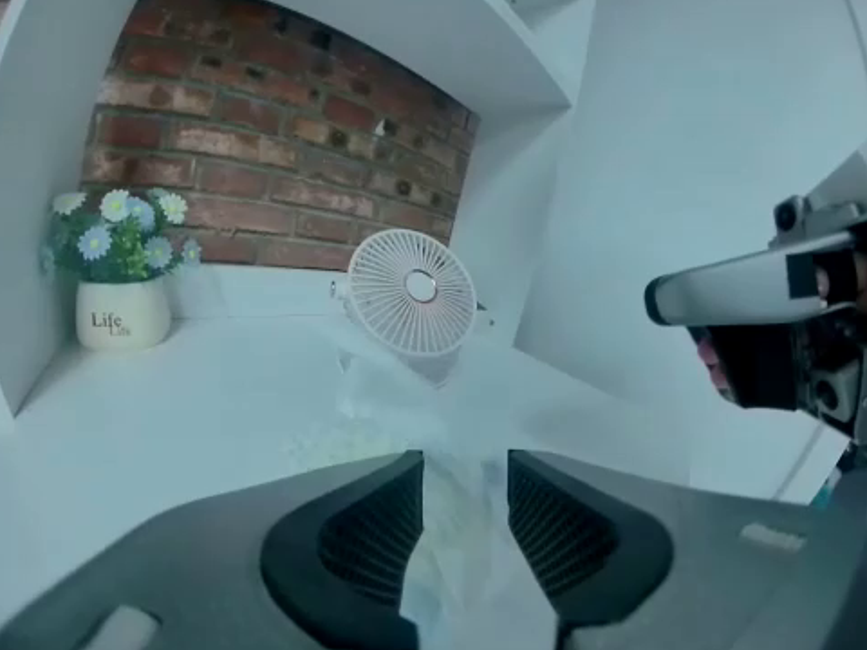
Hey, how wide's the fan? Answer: 14.3 cm
